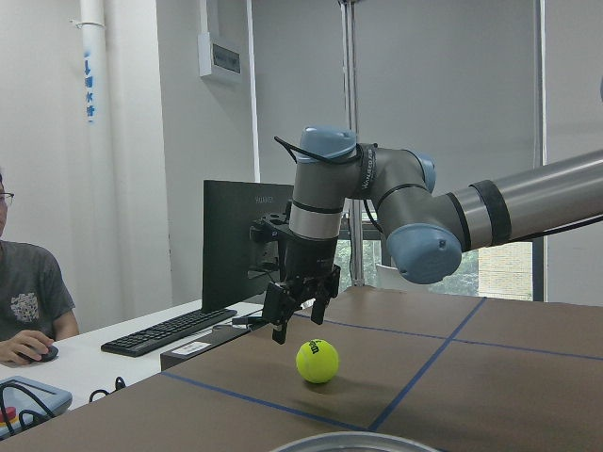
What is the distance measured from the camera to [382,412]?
0.597 m

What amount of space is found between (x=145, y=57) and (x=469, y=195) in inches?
88.30

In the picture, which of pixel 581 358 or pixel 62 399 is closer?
pixel 581 358

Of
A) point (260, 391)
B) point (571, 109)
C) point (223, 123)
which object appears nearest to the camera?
point (260, 391)

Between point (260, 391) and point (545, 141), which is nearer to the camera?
point (260, 391)

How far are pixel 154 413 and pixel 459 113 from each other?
2.170 metres

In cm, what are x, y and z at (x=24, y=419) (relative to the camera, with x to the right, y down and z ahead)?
(-41.5, 28.8, 65.2)

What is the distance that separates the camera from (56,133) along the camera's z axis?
7.851ft

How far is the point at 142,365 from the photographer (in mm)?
1066

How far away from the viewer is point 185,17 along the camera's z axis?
242.2 cm

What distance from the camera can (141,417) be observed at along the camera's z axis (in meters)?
0.607

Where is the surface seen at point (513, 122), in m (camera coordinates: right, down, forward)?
(1.067, -0.528, 2.196)

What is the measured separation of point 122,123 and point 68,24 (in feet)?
2.114

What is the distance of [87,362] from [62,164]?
1.672 metres

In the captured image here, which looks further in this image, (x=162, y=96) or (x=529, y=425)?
(x=162, y=96)

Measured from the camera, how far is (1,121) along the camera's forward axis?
2.180 metres

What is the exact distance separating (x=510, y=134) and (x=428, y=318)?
156.2 centimetres

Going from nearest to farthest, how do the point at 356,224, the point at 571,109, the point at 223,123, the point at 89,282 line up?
the point at 356,224 < the point at 571,109 < the point at 89,282 < the point at 223,123

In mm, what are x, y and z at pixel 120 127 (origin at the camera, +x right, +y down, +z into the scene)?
(-1008, -558, 2430)

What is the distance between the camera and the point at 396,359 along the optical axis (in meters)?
0.790

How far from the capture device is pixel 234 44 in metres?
2.668

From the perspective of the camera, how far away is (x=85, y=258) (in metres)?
2.476

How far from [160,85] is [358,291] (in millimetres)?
1605
